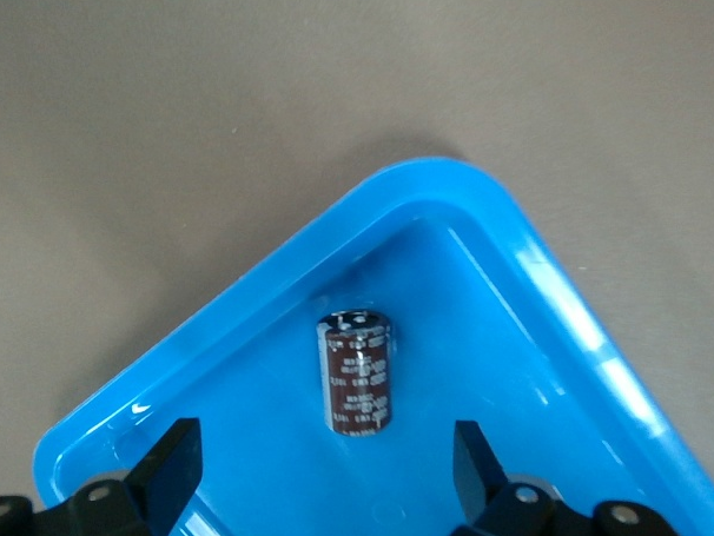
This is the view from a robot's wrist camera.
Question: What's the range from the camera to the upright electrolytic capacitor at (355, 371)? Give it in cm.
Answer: 17.9 cm

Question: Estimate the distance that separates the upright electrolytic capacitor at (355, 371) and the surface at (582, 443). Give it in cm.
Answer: 11.1 cm

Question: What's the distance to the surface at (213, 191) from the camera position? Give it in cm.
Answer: 20.5 cm

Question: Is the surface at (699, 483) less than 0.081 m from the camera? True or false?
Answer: False

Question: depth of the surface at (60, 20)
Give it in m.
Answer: 0.197 m

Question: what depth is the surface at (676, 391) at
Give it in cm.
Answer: 19.4 cm

